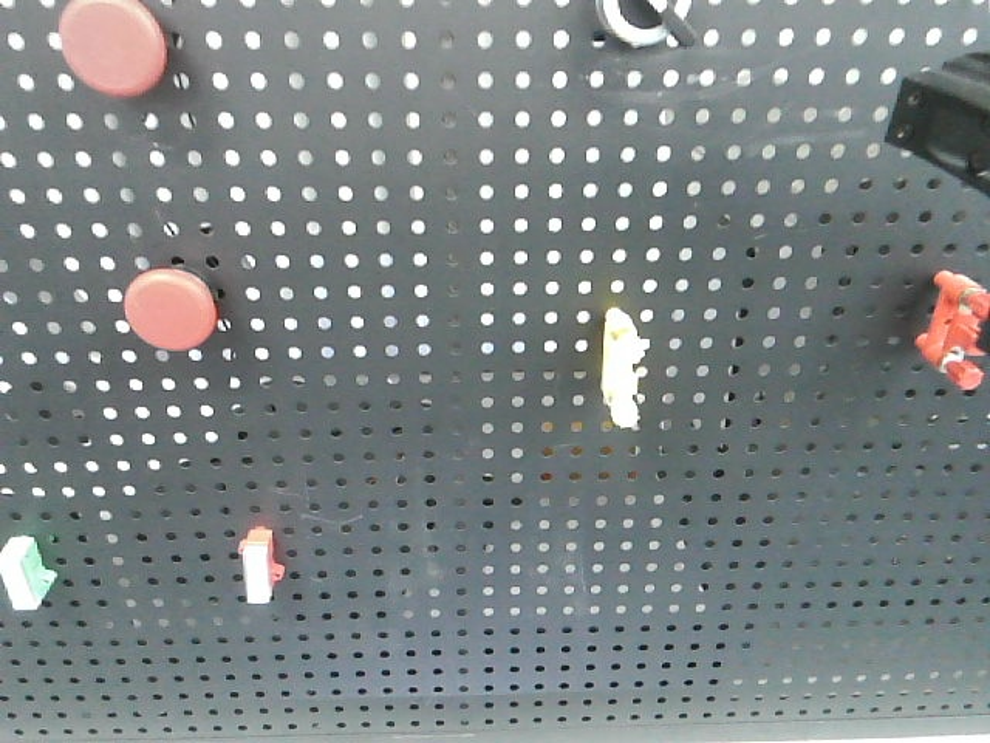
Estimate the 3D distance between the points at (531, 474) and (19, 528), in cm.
28.1
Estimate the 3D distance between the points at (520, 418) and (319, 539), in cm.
13.5
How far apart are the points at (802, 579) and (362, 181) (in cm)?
33.8
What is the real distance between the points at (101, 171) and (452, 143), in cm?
15.4
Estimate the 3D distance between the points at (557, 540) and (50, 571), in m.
0.284
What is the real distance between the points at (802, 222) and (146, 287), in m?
0.302
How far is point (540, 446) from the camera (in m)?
0.407
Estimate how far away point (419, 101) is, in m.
0.326
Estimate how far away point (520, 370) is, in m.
0.388
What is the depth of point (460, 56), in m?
0.319
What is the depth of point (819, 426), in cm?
41.0
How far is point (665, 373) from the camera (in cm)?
38.9
